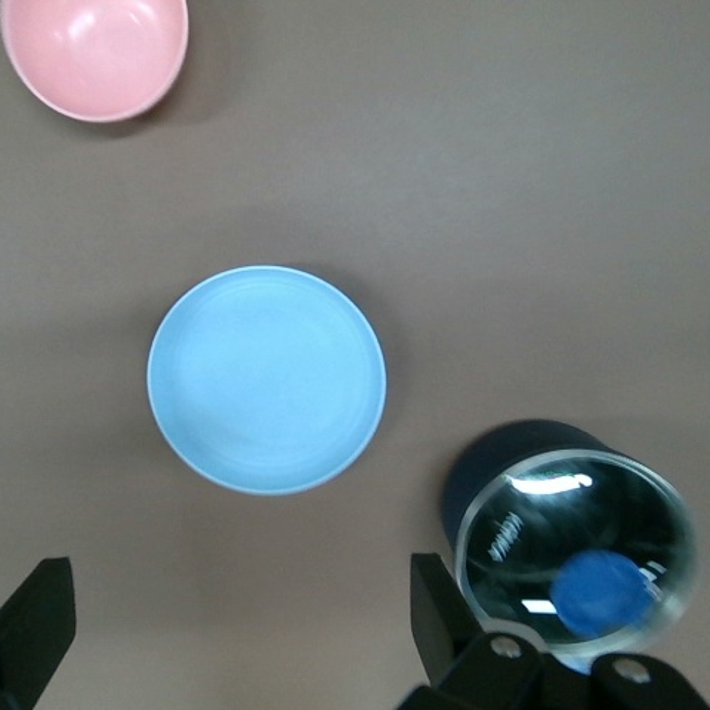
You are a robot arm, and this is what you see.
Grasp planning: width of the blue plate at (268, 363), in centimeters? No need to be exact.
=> About 20 centimeters
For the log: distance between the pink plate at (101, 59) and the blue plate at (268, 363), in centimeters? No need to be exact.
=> About 28 centimeters
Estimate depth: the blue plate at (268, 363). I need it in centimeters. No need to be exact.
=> About 49 centimeters
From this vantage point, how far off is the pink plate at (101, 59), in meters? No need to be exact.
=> About 0.45 meters
